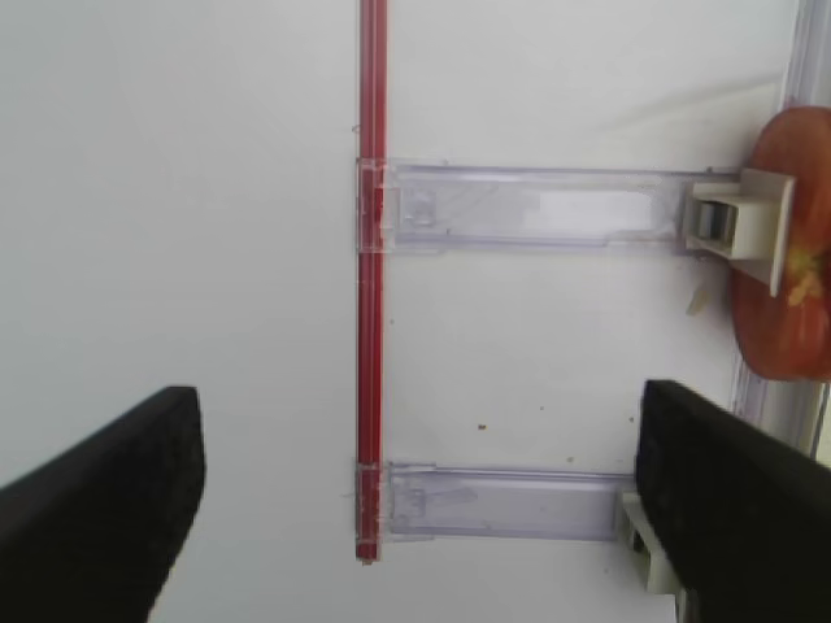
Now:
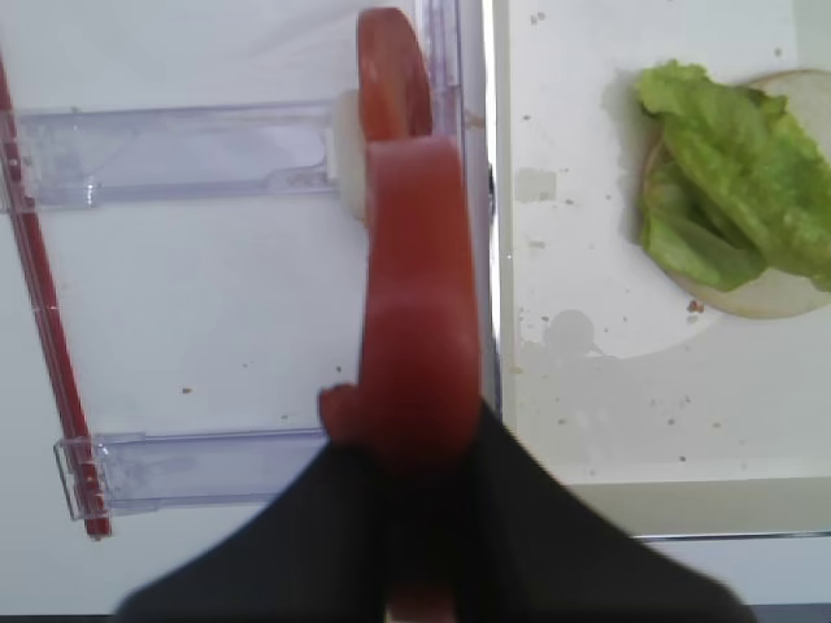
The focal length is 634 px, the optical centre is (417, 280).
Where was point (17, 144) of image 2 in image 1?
[383, 190]
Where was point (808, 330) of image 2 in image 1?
out of view
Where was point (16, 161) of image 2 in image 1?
[380, 205]
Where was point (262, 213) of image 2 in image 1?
[595, 269]
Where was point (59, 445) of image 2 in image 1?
[351, 469]
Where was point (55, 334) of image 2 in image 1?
[374, 364]
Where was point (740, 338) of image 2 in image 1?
out of view
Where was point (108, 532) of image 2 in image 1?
[377, 558]
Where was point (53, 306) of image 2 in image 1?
[377, 337]
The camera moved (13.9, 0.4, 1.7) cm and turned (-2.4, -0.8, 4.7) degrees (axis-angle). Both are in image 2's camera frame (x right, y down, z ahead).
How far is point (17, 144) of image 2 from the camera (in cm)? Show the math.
Match in image 1: (383, 190)
Lens distortion: small
With the camera's turn undone = (383, 190) rotated by (2.4, 0.8, -4.7) degrees = (383, 166)
Shift in x = 383 - 17 = 366 px
Pixels from centre = 383 - 417 = -34 px
Depth = (focal length * move right - pixels from centre * move ahead) / shift = (634 * 13.9 - (-34) * 1.7) / 366 = (8812.6 - (-57.8)) / 366 = 8870.4 / 366 = 24.2 cm
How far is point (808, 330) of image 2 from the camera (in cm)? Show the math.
Match in image 1: out of view, so can't triangulate
Estimated depth ≈ 25.6 cm
